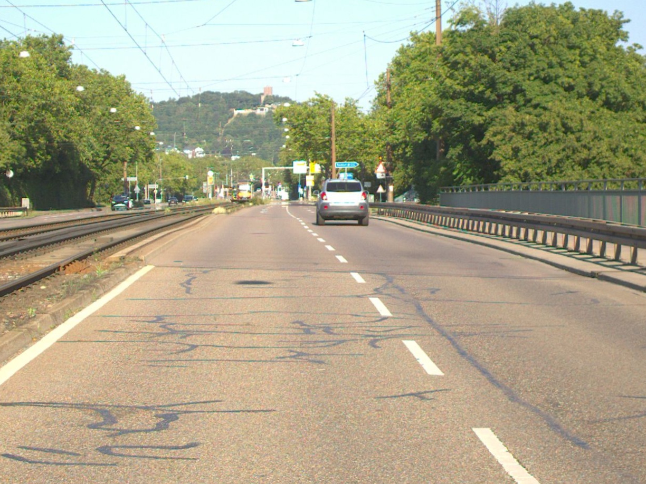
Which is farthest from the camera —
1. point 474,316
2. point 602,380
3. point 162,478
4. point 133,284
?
point 133,284

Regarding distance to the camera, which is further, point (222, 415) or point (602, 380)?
point (602, 380)

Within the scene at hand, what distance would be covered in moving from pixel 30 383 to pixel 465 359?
12.9 feet

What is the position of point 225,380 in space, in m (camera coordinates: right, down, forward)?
(-0.75, 1.06, 13.87)

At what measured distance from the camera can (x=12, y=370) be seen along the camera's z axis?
14544 millimetres

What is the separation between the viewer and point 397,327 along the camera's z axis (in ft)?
61.4

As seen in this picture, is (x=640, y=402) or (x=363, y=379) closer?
(x=640, y=402)

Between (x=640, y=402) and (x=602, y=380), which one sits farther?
(x=602, y=380)

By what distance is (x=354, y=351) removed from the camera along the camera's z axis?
53.2ft

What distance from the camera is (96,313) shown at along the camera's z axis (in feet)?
65.8

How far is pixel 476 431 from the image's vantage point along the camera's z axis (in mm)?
11222

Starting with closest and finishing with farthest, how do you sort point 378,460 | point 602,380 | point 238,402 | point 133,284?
point 378,460, point 238,402, point 602,380, point 133,284

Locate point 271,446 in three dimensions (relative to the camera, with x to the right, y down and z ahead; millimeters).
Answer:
(-303, 1180, 10509)

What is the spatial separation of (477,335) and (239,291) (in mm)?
6887

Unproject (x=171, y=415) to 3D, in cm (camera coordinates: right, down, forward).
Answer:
(-100, 114, 1196)

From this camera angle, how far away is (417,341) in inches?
673

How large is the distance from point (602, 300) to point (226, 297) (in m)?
4.74

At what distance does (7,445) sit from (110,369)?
4148 millimetres

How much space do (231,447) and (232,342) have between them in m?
6.50

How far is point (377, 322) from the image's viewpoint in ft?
62.6

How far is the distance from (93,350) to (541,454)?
6.57m

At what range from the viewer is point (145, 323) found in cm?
1872

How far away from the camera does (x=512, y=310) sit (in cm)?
2083
